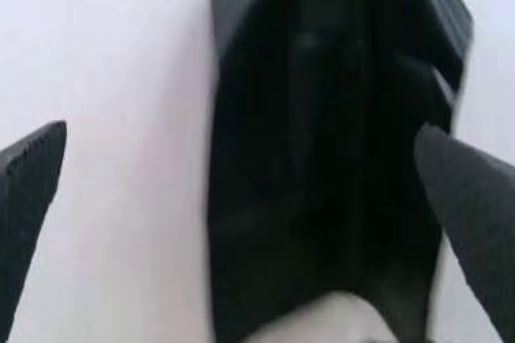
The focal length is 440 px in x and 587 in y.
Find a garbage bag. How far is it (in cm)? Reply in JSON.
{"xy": [343, 25], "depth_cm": 44.9}
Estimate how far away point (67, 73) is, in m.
0.435
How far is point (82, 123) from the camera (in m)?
0.447
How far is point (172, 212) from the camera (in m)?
0.477
